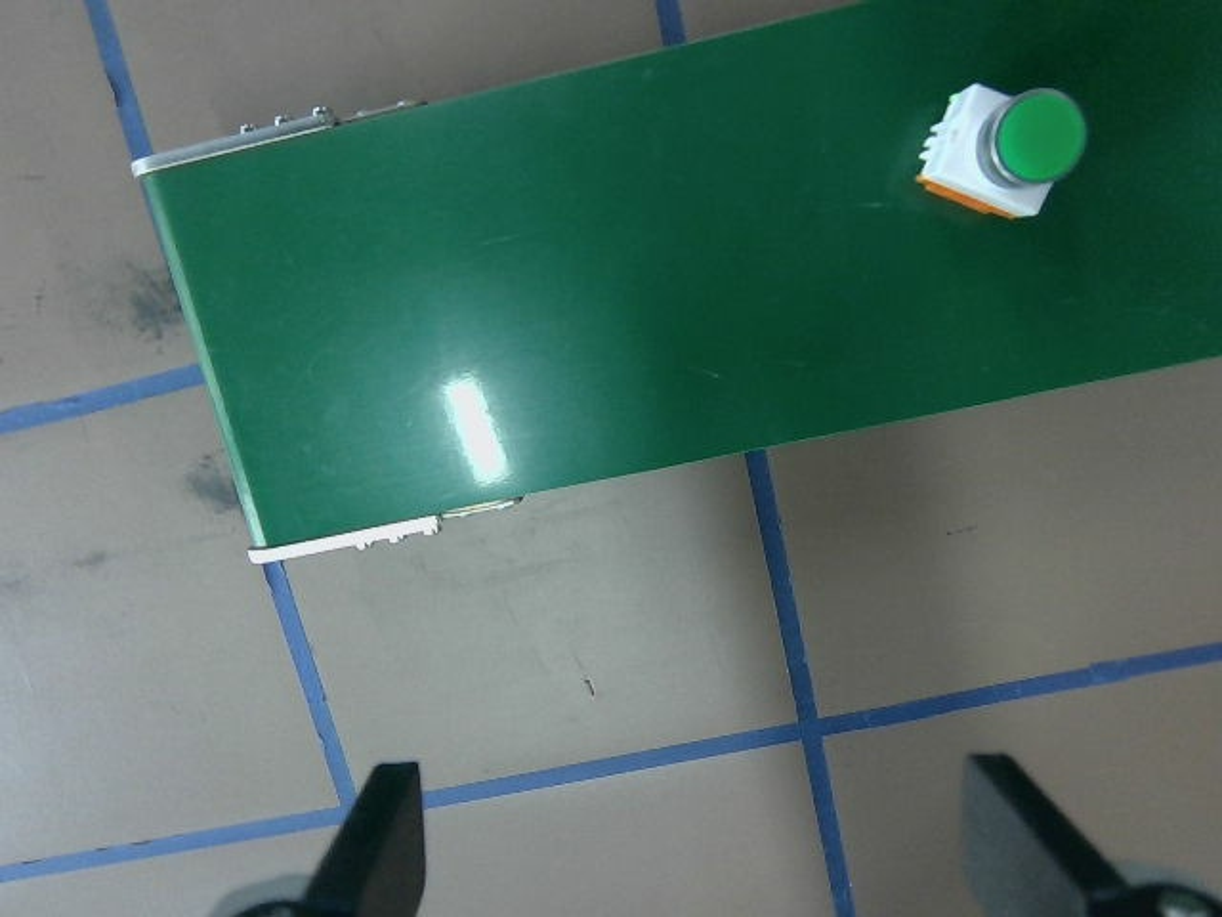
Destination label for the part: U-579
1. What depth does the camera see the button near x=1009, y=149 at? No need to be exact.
286 millimetres
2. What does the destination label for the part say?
The destination label says U-579.
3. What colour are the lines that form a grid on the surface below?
Blue.
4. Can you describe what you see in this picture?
A push button with a white housing sits on a green conveyor belt above a brownish-grey surface marked with a grid of blue lines, with two dark gripper fingers at the bottom edge.
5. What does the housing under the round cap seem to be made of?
It looks like plastic.
